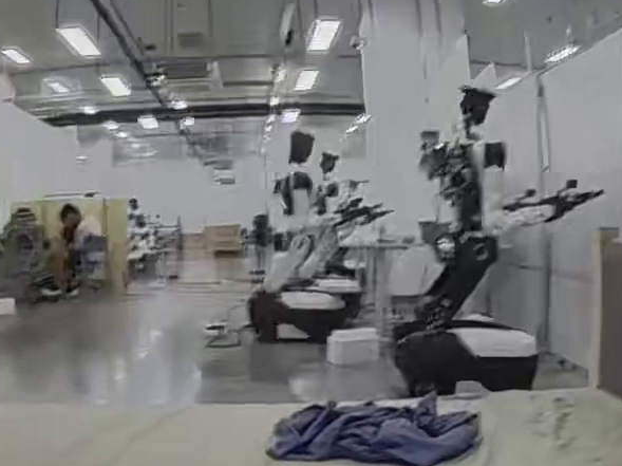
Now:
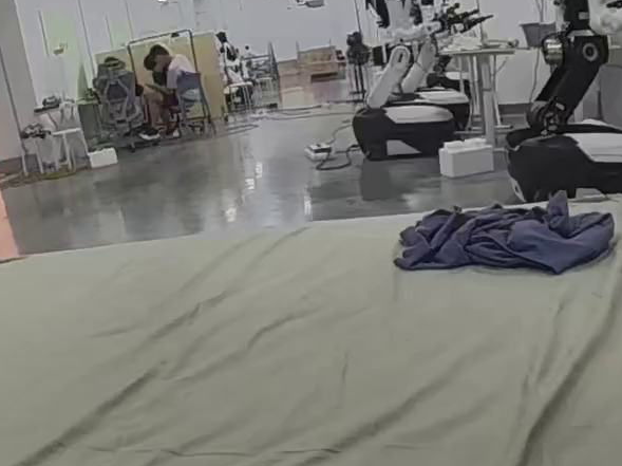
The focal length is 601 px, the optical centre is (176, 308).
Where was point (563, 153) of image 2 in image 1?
[446, 347]
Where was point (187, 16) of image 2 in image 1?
[103, 179]
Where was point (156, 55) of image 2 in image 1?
[68, 213]
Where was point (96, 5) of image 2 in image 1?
[19, 154]
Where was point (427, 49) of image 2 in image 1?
[327, 238]
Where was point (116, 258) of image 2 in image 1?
[1, 417]
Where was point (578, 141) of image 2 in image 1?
[461, 336]
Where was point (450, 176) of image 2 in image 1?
[336, 363]
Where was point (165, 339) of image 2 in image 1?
out of view
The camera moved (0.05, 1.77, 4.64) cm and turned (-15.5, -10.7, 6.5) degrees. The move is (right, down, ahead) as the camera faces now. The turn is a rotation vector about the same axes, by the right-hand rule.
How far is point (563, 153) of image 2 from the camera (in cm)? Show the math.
Match in image 1: (446, 347)
Lens distortion: too large to triangulate
Depth ≈ 216.7 cm
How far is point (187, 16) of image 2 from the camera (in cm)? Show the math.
Match in image 1: (103, 179)
Lens distortion: too large to triangulate
Depth ≈ 716.4 cm
